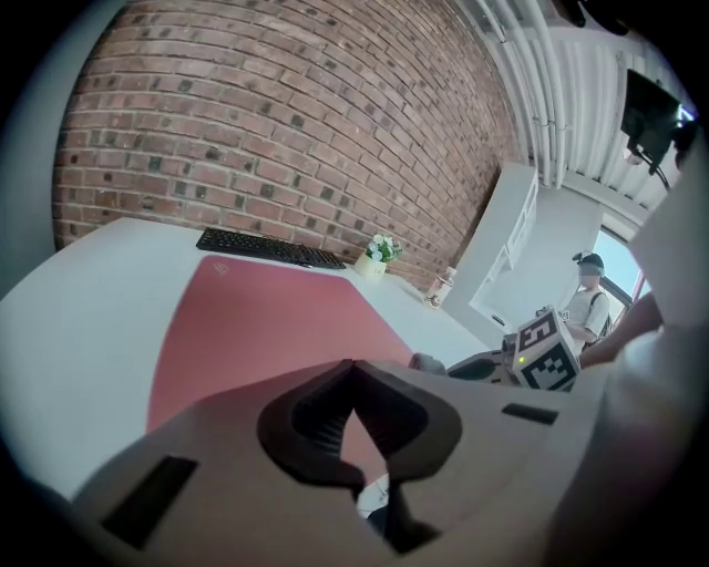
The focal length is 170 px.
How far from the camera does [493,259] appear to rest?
0.98 m

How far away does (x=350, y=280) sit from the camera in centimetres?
54.6

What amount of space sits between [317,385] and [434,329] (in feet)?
1.63

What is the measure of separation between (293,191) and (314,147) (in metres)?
0.16

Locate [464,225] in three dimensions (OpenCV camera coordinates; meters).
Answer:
(0.856, -0.414, 1.101)

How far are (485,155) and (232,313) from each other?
62.86 inches

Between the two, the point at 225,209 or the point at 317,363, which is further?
the point at 225,209

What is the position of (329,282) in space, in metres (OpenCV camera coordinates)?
(-0.063, 0.009, 0.460)

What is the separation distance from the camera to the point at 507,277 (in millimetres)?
1247

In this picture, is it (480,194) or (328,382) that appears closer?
(328,382)

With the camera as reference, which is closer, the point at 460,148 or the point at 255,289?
the point at 255,289

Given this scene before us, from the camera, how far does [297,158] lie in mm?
443

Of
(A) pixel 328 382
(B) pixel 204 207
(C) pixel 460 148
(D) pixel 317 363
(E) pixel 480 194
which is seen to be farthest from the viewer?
(E) pixel 480 194

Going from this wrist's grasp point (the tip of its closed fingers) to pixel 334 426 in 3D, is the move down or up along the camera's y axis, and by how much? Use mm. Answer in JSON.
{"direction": "down", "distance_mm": 32}

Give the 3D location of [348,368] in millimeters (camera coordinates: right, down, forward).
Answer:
(-2, 55, 96)

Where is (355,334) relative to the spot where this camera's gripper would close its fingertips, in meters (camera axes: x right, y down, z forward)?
(-0.003, 0.050, 0.191)

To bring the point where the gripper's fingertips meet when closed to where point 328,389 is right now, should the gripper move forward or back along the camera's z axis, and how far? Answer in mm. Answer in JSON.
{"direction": "back", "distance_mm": 33}

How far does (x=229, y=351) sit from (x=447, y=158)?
111.9 centimetres

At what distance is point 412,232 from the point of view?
2.824ft

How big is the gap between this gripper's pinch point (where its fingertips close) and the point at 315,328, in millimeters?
180

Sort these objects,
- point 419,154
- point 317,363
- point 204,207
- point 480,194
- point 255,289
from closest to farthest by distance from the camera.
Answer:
point 317,363 → point 255,289 → point 204,207 → point 419,154 → point 480,194

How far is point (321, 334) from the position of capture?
0.869 feet

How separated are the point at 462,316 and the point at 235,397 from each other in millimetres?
1383

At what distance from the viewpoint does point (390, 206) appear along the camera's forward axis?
2.321 feet

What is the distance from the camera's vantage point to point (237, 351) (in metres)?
0.17

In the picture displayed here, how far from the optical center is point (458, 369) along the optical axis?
0.22 meters

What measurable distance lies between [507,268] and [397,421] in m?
1.90
